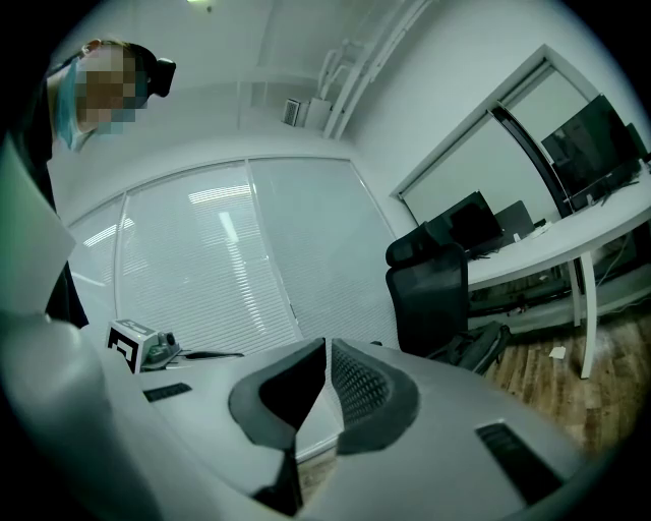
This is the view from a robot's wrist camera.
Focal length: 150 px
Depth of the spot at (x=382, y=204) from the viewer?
Around 166.9 centimeters
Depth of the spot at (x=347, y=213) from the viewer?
Around 142.2 centimeters
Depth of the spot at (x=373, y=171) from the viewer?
Around 184.5 centimeters
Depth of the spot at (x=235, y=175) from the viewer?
Around 113.9 centimeters
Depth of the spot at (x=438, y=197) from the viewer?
Around 138.4 centimeters
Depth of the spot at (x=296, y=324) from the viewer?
Around 94.3 centimeters
